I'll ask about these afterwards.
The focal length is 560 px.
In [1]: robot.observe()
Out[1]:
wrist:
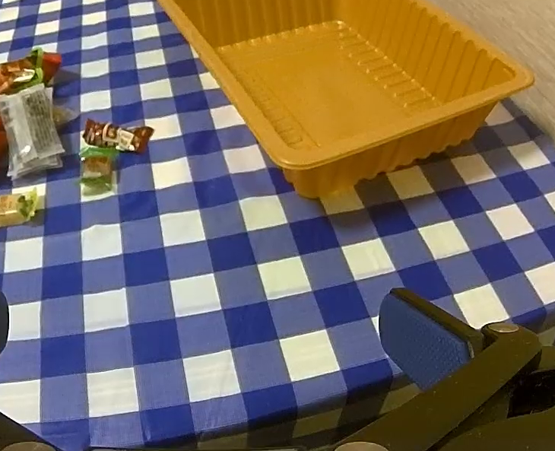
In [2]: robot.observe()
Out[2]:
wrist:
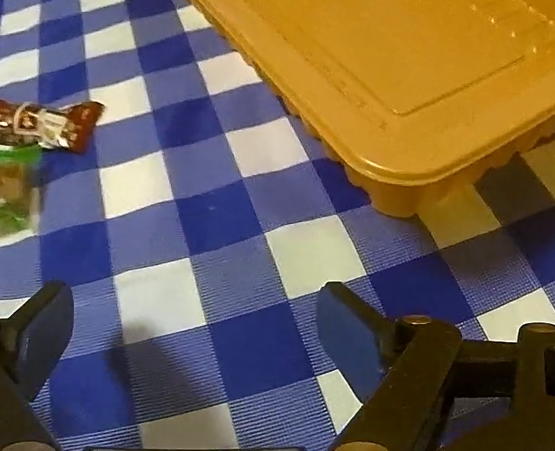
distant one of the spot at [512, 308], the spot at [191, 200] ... the spot at [191, 200]
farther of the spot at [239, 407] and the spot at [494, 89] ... the spot at [494, 89]
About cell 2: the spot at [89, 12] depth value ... 30.7 centimetres
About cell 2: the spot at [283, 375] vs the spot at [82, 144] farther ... the spot at [82, 144]
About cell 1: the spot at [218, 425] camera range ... 28.3 centimetres
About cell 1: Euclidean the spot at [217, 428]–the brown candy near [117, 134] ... 24.2 centimetres
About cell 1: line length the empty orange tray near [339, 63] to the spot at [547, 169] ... 21.3 centimetres
